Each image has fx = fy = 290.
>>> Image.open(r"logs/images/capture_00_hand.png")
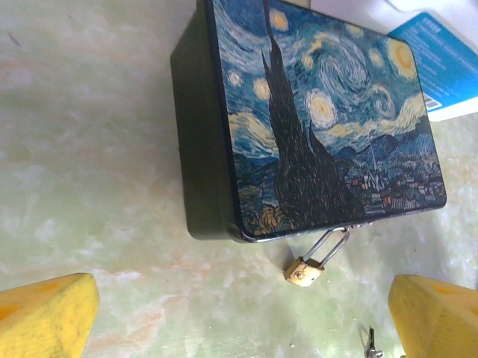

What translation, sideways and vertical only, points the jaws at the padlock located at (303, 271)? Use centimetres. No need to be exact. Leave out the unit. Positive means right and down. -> [6, 13]
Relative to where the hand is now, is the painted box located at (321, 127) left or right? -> right
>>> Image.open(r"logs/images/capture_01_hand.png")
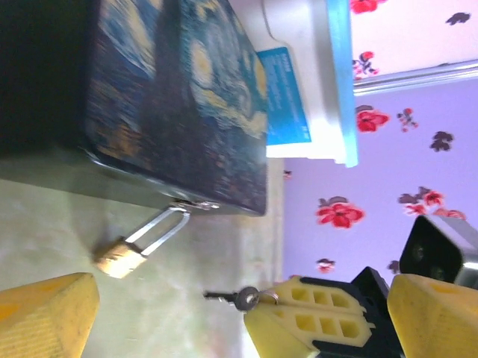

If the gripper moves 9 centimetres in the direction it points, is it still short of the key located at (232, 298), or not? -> No.
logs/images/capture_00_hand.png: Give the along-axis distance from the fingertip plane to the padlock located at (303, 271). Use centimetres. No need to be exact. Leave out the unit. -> 12
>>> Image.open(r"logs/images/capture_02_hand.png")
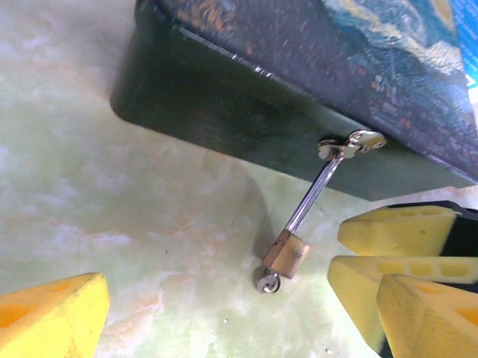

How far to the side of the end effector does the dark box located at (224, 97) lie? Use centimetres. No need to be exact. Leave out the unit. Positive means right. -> -1
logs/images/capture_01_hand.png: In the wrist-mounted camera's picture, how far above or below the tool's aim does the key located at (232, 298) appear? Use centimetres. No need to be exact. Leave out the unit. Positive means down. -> 6
